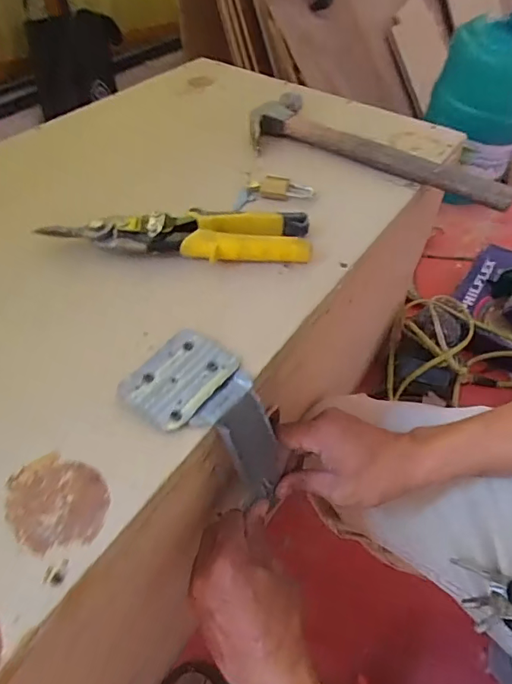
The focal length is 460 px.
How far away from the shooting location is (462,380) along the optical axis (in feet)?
2.814

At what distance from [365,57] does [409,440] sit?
116.6 cm

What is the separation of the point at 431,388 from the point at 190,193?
1.669 ft

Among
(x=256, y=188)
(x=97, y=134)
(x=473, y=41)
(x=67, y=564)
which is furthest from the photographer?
(x=473, y=41)

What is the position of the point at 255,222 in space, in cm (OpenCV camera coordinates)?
(-0.1, -11.0, 42.7)

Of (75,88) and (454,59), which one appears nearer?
(454,59)

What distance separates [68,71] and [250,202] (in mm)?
972

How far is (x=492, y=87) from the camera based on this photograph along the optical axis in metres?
1.034

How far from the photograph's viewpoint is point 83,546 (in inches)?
10.27

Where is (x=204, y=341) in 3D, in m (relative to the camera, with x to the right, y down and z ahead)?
(-0.039, 0.000, 0.350)

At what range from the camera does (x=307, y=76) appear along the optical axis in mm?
1121

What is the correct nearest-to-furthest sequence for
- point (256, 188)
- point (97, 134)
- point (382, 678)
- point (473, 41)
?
point (256, 188) < point (382, 678) < point (97, 134) < point (473, 41)

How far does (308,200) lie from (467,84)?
79.3 centimetres

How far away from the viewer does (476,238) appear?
1141 millimetres

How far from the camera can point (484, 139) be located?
3.618 feet

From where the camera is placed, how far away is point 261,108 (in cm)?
59.2

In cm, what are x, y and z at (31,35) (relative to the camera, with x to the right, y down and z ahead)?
(-52.4, -71.4, 107.7)

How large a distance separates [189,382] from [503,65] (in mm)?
1091

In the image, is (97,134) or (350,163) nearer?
(350,163)

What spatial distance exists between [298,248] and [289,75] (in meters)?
0.901

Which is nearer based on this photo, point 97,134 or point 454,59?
point 97,134

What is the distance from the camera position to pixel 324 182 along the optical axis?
55.4cm

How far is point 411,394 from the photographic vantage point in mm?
781
